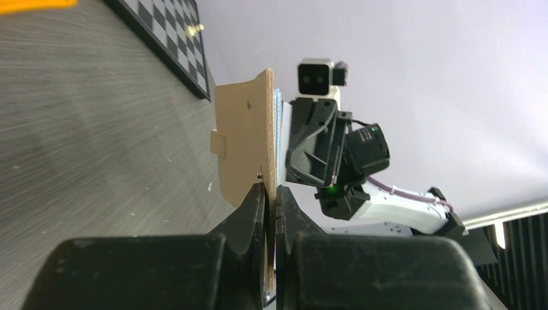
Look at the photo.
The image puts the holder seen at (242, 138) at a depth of 15 cm.
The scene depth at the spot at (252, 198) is 12 cm.
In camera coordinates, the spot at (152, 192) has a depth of 35 cm.
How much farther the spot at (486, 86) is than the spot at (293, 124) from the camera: 42 cm.
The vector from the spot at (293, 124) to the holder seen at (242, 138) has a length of 16 cm.
